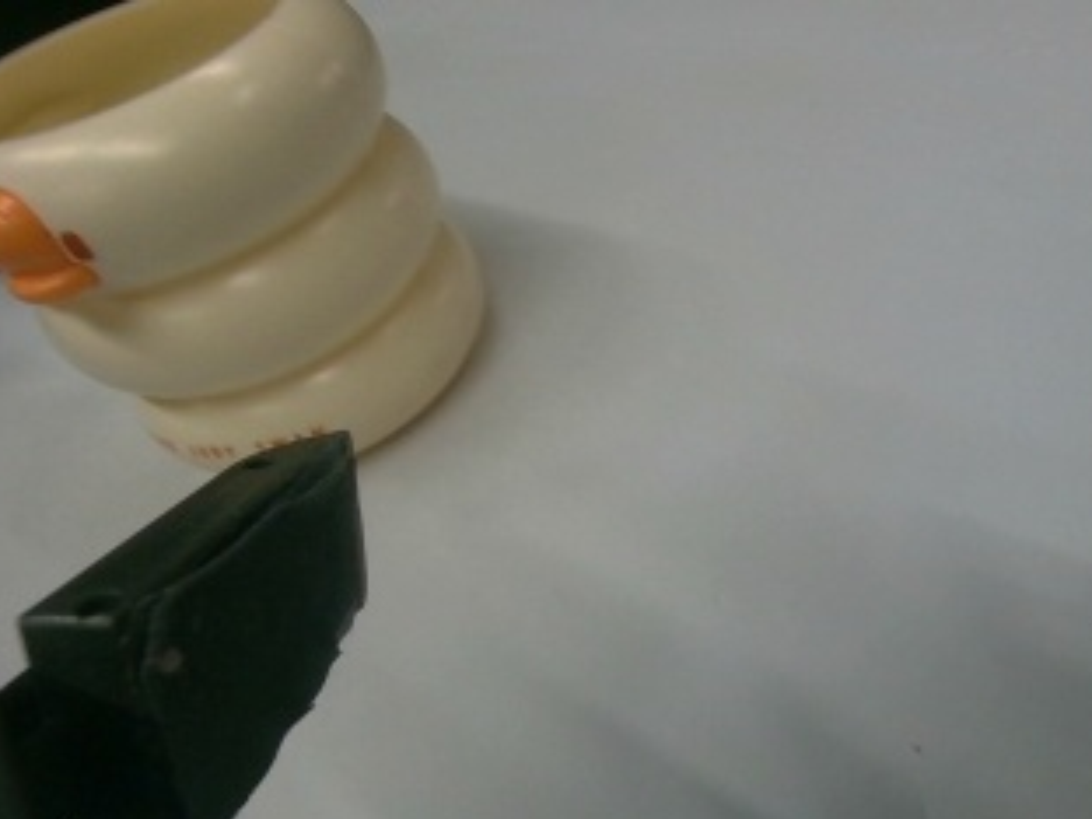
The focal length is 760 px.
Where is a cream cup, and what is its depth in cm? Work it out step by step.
Position in the image: (208, 334)
Edge pixels: (99, 377), (434, 194)
Size in the image = √((434 − 99)² + (377 − 194)²) = 382 px
Actual size ≈ 8.6 cm
Distance from the camera = focal length × actual size ÷ size in the image = 760 × 8.6 ÷ 382 = 17.1 cm
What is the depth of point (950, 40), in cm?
29.1
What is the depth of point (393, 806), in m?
0.14
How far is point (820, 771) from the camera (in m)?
0.13
